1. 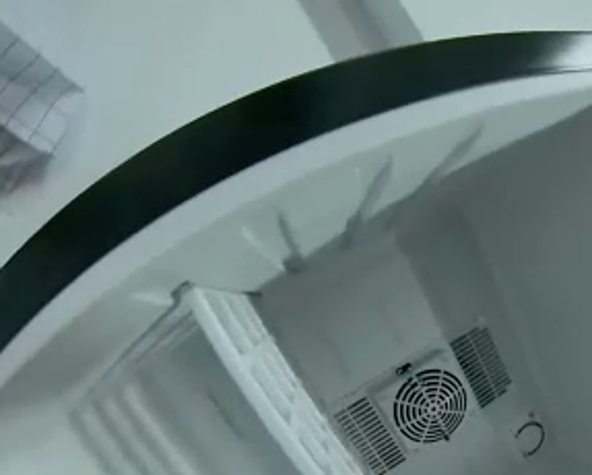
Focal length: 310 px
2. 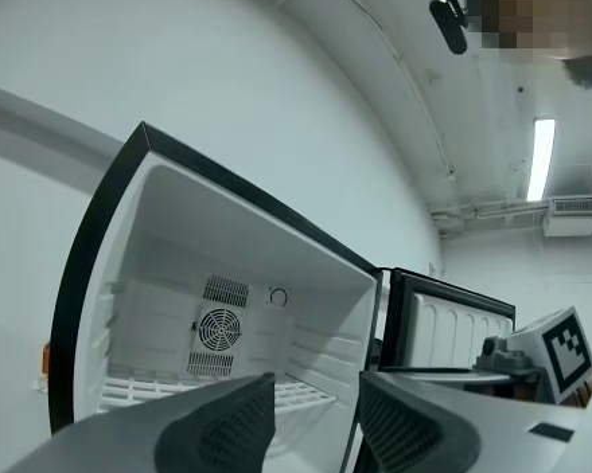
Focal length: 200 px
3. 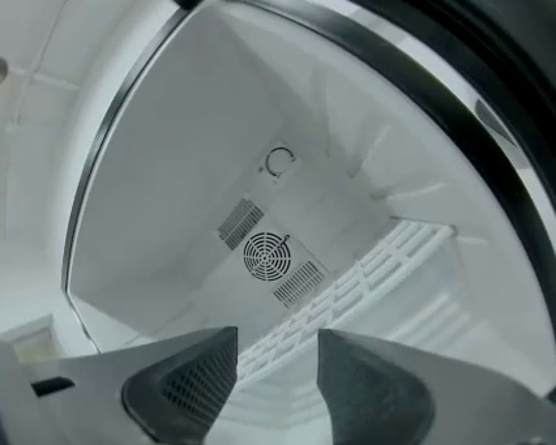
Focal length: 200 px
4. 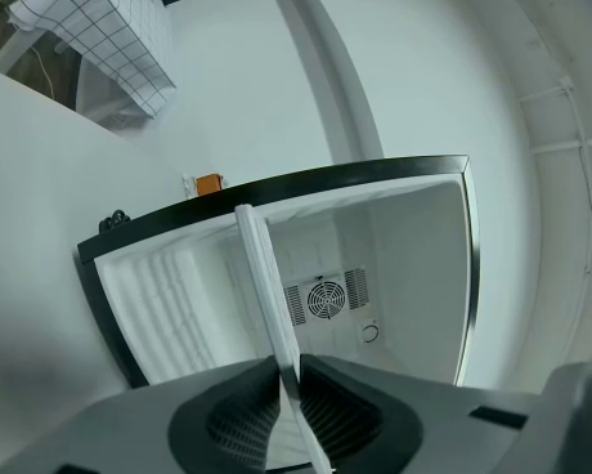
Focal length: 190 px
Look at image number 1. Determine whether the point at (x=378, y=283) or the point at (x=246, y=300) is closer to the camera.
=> The point at (x=246, y=300)
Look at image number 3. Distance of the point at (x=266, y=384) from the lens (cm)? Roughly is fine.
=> 31 centimeters
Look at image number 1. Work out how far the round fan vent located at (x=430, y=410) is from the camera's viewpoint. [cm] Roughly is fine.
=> 26 centimeters
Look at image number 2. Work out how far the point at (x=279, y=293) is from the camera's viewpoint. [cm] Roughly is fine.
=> 46 centimeters
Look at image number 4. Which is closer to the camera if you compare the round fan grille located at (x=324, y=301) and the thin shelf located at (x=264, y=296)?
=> The thin shelf
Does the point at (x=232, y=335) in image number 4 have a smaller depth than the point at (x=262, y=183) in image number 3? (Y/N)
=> N
